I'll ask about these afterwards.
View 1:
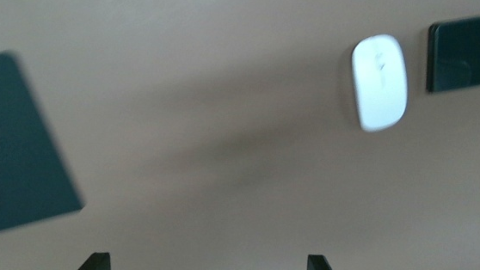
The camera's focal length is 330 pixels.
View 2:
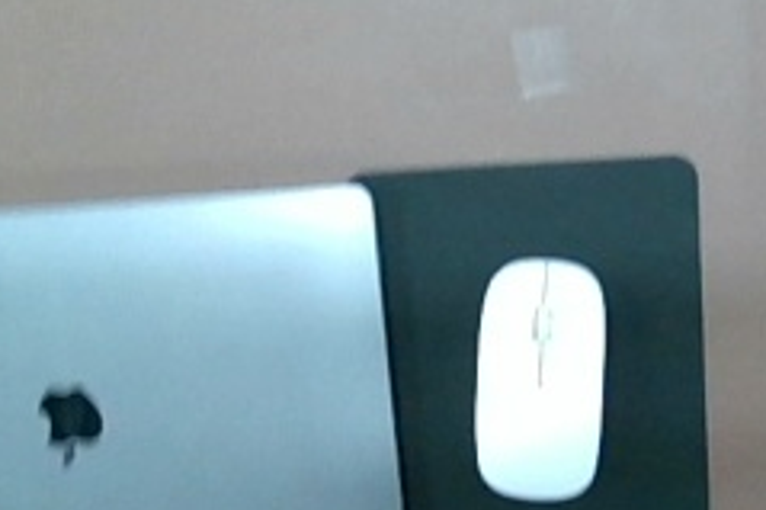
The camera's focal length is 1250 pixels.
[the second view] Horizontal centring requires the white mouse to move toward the left.
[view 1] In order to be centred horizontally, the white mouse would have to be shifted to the left.
